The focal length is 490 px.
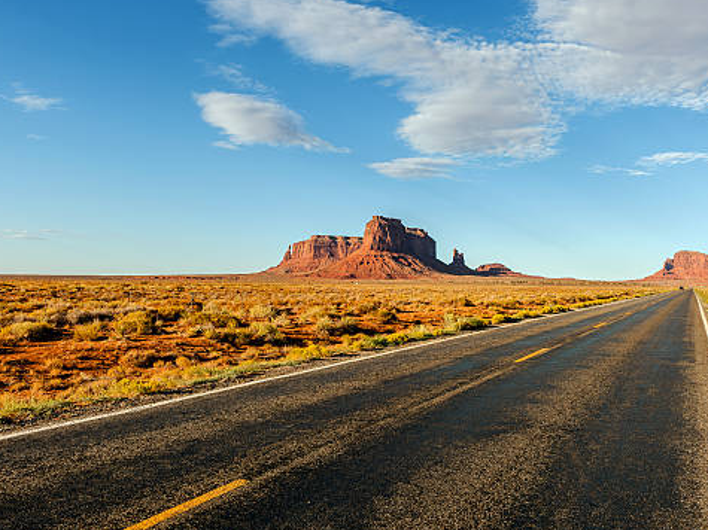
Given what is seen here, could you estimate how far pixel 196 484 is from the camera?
421 centimetres

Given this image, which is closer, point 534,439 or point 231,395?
point 534,439

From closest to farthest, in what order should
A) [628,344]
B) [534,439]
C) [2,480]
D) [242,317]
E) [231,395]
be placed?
[2,480], [534,439], [231,395], [628,344], [242,317]

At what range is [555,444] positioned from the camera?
533 centimetres

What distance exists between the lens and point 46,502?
3.95 metres

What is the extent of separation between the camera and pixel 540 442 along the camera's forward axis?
212 inches

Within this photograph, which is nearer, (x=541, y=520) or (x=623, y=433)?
(x=541, y=520)

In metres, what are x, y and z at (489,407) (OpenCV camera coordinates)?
(1.93, 2.03, 6.90)

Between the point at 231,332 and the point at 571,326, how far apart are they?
1365cm

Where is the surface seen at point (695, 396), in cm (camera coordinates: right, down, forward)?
(547, 212, 772)

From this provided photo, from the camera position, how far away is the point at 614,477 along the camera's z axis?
14.5ft

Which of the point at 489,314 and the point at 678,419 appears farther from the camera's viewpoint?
the point at 489,314

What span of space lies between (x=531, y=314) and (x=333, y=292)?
31444 mm

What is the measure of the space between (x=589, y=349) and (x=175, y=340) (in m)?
13.2

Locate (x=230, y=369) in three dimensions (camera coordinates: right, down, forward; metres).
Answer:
(-2.70, 2.31, 10.75)

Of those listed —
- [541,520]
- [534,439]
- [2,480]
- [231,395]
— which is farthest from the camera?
[231,395]

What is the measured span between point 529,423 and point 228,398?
4.44 m

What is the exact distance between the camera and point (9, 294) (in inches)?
1560

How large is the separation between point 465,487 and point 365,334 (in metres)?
15.3

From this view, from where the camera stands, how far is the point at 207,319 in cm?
2091

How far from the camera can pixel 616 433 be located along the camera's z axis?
5.71 meters

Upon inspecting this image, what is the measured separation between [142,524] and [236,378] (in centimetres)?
601

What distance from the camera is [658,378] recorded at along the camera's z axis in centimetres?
915
